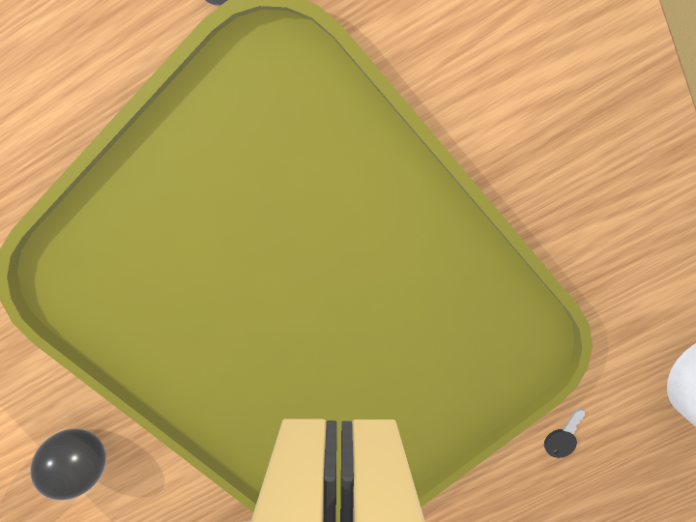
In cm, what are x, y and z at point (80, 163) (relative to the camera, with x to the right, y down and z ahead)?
(-14.6, -5.3, 26.9)

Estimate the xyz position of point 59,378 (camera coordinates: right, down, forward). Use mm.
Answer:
(-190, 77, 323)

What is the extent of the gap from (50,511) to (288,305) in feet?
0.784

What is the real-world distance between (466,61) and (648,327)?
213mm

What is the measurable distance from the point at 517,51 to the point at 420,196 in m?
0.095

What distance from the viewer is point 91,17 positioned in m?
0.259

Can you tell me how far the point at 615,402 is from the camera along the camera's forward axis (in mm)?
347

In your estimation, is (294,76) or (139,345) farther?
(139,345)

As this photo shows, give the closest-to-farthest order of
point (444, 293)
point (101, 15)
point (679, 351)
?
point (101, 15) < point (444, 293) < point (679, 351)

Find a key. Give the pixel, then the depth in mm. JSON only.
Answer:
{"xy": [564, 437], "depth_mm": 350}

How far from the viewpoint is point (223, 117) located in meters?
0.274

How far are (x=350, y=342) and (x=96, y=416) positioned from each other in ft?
0.591

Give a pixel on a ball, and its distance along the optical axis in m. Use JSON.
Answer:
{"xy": [68, 464], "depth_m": 0.301}

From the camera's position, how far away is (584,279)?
0.316m

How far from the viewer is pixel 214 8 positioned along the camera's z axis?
0.260 metres

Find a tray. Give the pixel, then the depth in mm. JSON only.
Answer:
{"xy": [289, 263], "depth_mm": 302}

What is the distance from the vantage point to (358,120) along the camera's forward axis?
0.910ft

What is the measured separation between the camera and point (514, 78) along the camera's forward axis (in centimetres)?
27.7

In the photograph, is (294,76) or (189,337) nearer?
(294,76)

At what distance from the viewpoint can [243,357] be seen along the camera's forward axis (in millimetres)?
320
